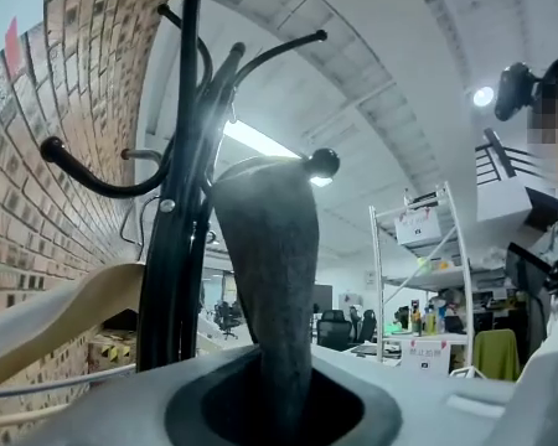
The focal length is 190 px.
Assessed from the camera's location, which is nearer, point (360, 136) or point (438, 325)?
point (438, 325)

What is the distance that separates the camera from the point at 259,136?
1438mm

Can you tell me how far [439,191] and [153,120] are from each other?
2631mm

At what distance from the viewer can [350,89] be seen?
128.0 centimetres

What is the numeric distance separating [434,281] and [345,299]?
11.604ft

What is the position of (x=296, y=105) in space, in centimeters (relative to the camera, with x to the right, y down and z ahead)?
(15.7, -105.3, 158.7)

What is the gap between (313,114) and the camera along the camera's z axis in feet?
5.424

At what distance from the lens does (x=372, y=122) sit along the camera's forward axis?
5.313ft

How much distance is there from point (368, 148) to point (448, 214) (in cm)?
111.3

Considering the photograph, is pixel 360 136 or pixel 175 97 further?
pixel 360 136

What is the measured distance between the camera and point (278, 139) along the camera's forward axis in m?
1.977

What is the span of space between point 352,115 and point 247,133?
865 mm

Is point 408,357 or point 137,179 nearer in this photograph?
point 408,357

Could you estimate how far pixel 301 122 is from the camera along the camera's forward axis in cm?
174.8

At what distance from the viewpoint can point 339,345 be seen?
204.2 centimetres

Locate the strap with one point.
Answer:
[268,275]

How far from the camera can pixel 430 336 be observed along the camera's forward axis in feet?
2.824

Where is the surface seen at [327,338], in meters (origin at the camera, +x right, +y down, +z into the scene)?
(0.668, 1.532, 2.148)
